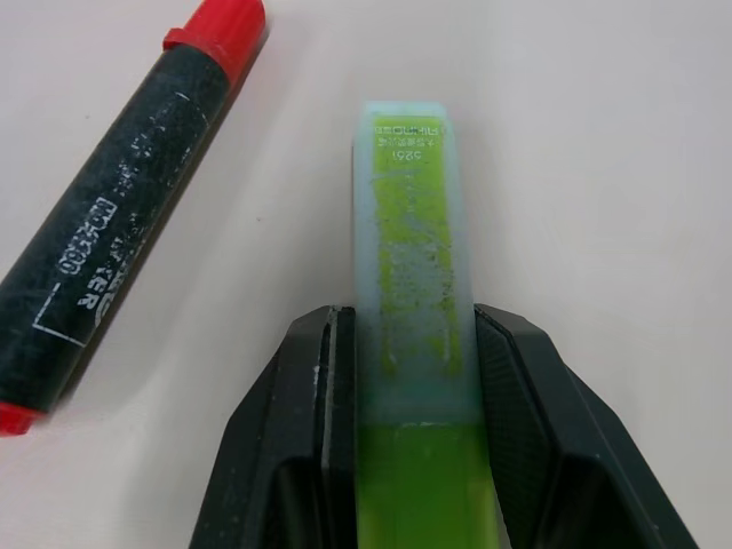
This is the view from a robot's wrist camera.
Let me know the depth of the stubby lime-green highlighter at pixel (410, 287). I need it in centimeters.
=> About 8.8 cm from the camera.
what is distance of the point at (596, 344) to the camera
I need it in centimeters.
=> That's 10.2 cm.
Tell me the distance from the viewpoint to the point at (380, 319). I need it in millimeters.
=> Depth: 86 mm.
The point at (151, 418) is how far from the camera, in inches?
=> Estimated at 3.5 in.
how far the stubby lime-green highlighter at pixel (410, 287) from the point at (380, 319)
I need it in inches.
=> It's about 0.3 in.
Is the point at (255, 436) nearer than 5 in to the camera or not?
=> Yes.
